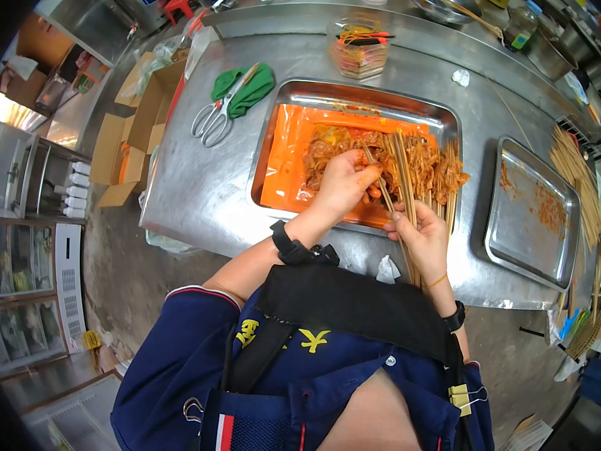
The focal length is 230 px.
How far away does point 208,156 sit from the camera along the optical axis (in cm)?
47.7

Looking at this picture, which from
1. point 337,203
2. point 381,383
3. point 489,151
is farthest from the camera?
point 489,151

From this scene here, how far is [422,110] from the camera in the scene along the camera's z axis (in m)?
0.410

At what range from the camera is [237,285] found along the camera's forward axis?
0.294 metres

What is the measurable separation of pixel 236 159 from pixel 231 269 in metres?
0.259

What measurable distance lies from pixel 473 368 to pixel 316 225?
0.334 m

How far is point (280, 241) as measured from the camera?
11.80 inches

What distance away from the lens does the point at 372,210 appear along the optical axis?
1.297ft

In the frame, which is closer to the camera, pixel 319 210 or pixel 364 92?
pixel 319 210

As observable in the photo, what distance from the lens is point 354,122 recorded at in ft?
1.374

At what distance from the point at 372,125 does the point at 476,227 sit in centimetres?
30.5

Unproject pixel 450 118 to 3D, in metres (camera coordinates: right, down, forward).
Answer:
(0.311, -0.225, 0.374)

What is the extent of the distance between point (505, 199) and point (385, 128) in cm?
32.4

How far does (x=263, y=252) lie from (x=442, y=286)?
248mm

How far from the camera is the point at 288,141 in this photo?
0.442m

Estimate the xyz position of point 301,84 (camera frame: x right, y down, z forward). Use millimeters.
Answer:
(-1, -296, 424)

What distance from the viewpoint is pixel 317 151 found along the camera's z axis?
17.08 inches

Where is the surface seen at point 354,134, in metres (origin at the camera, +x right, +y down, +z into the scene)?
(0.106, -0.181, 0.426)

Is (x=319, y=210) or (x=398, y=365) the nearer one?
(x=398, y=365)

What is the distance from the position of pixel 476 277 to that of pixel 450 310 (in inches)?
7.11

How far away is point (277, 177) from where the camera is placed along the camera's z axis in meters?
0.438

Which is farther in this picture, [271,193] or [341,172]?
[271,193]

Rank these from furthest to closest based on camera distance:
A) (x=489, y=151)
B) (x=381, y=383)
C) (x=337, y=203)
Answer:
(x=489, y=151) → (x=337, y=203) → (x=381, y=383)
